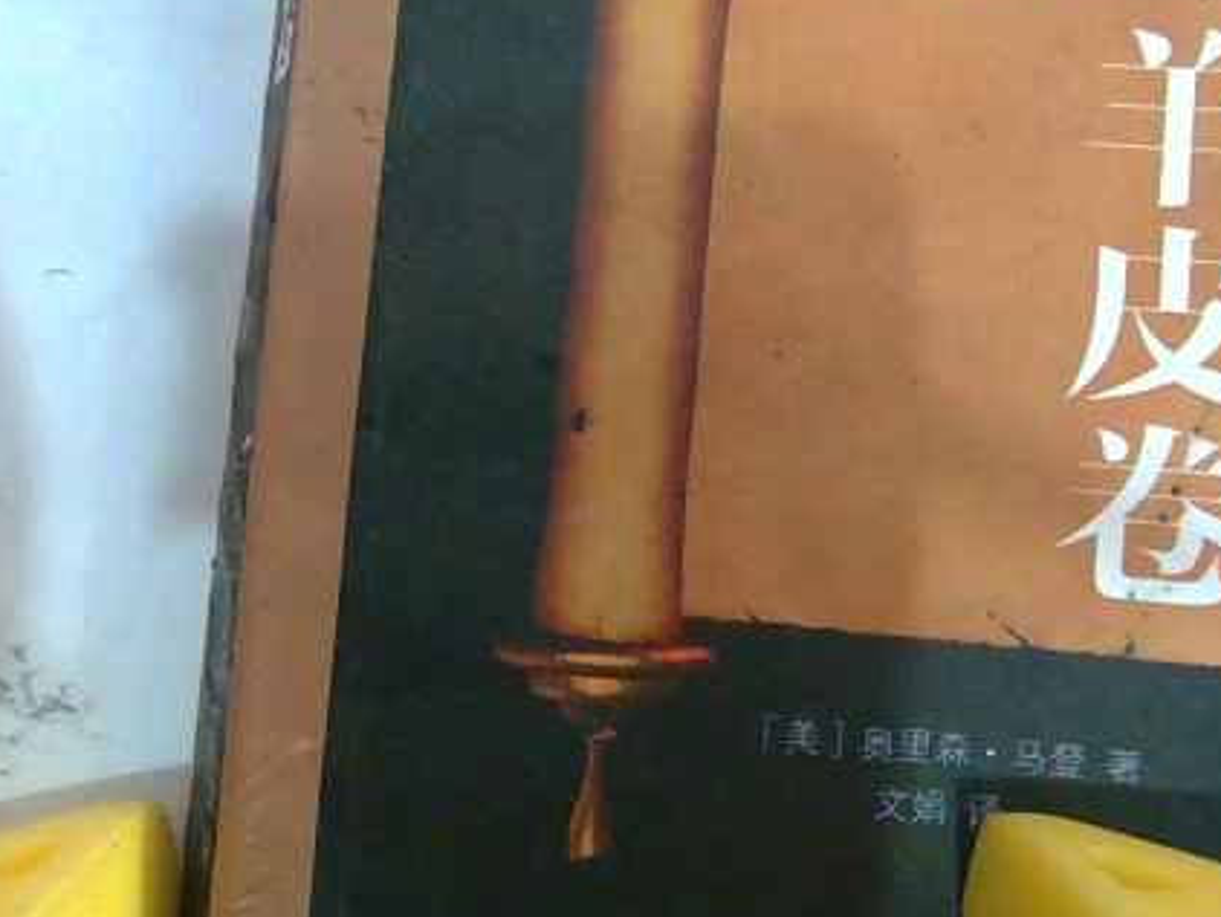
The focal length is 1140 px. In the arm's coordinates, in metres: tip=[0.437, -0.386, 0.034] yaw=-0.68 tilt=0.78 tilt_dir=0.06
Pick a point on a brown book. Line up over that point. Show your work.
Brown book: at (860, 409)
Going straight down, the gripper lands at: (577, 871)
Error right in the picture ≈ 0.018 m
Error up in the picture ≈ 0.039 m
Picture right, in the arm's axes = (cos(yaw), sin(yaw)) = (cos(-0.68), sin(-0.68)) = (0.778, -0.629)
Picture up, in the arm's axes = (-sin(yaw), cos(yaw)) = (0.629, 0.778)
Move = error right · picture right + error up · picture up = 0.018 · (0.778, -0.629) + 0.039 · (0.629, 0.778) = (0.039, 0.019) m
Target = tip + move = (0.437, -0.386) + (0.039, 0.019) = (0.476, -0.367) m
Distance to move = √(0.039² + 0.019²) = 0.043 m
Lined up already (within 0.02 m)? 0.043 ≥ 0.02, so no
